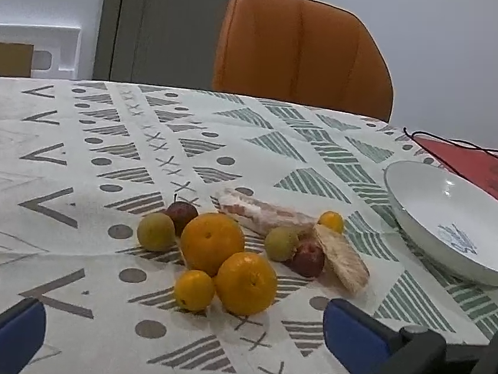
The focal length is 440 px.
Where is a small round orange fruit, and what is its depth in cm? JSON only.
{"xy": [248, 277], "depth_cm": 25.1}
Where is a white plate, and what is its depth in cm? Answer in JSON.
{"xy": [451, 218], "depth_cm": 42.4}
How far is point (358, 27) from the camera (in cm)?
89.2
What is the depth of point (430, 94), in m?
1.114
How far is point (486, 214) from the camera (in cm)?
41.8
